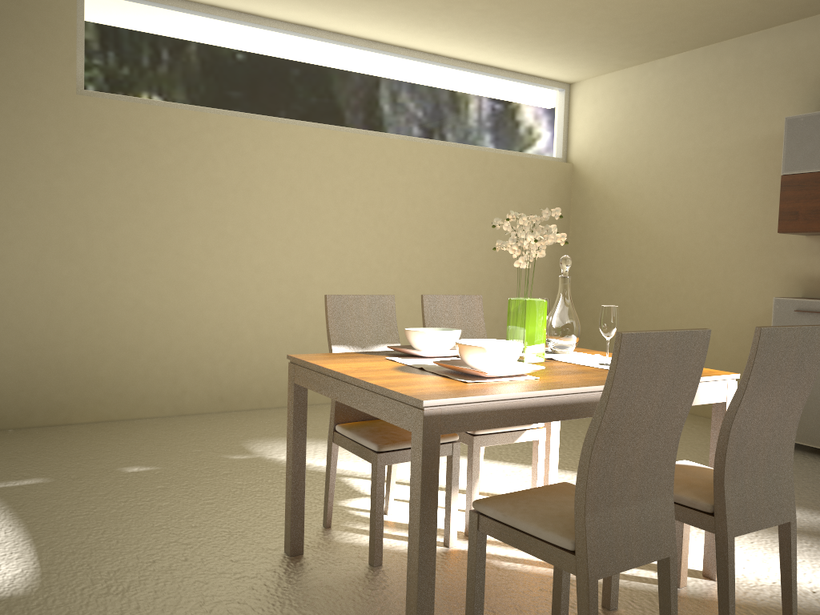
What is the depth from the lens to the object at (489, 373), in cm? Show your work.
Edges: (434, 363), (544, 368)
Real size parallel to the image plane ≈ 37.7 cm
Apparent size = √((544 - 434)² + (368 - 363)²) = 110 px
Focal length ≈ 710 px
Distance = focal length · real size / apparent size = 710 · 37.7 / 110 = 243.3 cm
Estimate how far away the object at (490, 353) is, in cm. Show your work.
Edges: (458, 348), (523, 348)
Real size parallel to the image plane ≈ 22.2 cm
Apparent size = 523 - 458 = 65 px
Distance = focal length · real size / apparent size = 710 · 22.2 / 65 = 242.5 cm
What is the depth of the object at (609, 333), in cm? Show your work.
Edges: (612, 305), (607, 362)
Real size parallel to the image plane ≈ 22.4 cm
Apparent size = √((612 - 607)² + (362 - 305)²) = 57 px
Distance = focal length · real size / apparent size = 710 · 22.4 / 57 = 279.0 cm
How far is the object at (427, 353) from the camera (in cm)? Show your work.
Edges: (388, 347), (458, 351)
Real size parallel to the image plane ≈ 28.5 cm
Apparent size = √((458 - 388)² + (351 - 347)²) = 70 px
Distance = focal length · real size / apparent size = 710 · 28.5 / 70 = 289.1 cm
